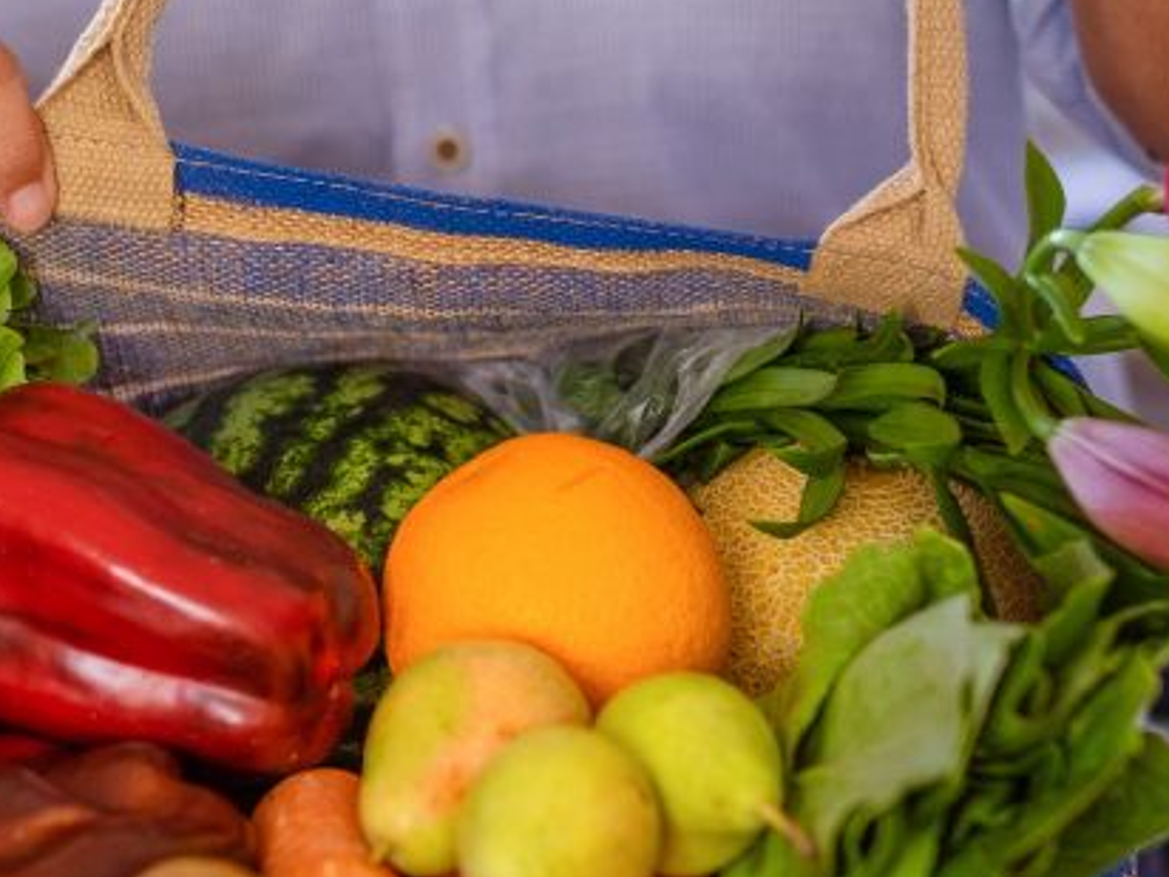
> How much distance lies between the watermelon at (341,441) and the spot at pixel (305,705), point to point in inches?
4.5
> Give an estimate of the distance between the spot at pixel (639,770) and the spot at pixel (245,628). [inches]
4.7
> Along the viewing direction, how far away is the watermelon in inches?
41.4
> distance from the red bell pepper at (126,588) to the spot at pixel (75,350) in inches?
4.5
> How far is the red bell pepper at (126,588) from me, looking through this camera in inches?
38.1
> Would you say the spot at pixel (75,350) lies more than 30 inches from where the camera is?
Yes
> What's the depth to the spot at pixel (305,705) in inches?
37.9
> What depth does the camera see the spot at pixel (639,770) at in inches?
35.3
